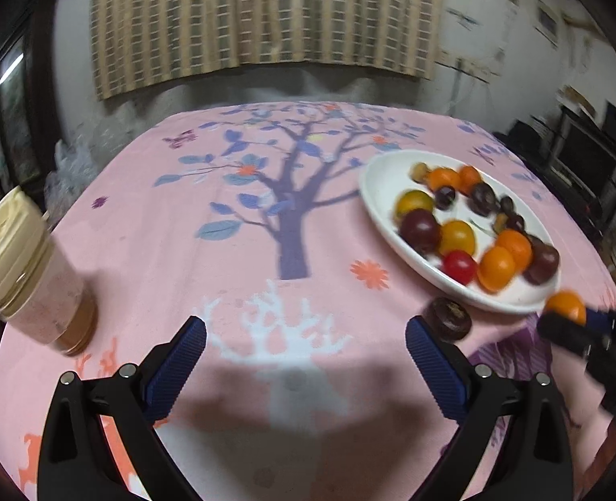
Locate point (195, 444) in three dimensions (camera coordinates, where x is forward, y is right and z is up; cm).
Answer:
(10.0, -6.5, -11.3)

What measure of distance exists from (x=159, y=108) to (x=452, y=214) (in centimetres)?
116.5

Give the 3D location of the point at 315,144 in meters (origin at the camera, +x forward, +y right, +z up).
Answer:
(0.353, 0.012, 0.161)

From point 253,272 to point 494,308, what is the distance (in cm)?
18.4

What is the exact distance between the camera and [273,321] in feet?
0.53

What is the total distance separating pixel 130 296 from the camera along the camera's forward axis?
0.536 ft

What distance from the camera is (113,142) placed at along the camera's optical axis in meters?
0.73

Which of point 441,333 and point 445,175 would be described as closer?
point 441,333

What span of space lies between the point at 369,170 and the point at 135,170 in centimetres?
33.7

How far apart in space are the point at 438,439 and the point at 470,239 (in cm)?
15.7

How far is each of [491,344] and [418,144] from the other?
1.192 ft

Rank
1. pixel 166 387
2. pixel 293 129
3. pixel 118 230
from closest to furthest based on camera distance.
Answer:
pixel 166 387, pixel 118 230, pixel 293 129

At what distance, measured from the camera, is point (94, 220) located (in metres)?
0.22

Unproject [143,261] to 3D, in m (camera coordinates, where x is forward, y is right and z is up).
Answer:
(0.188, -0.149, -0.010)

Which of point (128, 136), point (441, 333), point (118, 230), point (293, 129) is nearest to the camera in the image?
point (441, 333)

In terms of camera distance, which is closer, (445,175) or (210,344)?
(210,344)

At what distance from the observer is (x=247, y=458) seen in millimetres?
99

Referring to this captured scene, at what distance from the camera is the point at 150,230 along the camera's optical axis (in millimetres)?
214

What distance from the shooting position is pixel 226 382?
0.430ft

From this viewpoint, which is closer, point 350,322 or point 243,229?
point 350,322

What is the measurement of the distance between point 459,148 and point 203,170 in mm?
484

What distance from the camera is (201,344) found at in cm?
10.3

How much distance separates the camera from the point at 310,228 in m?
0.22
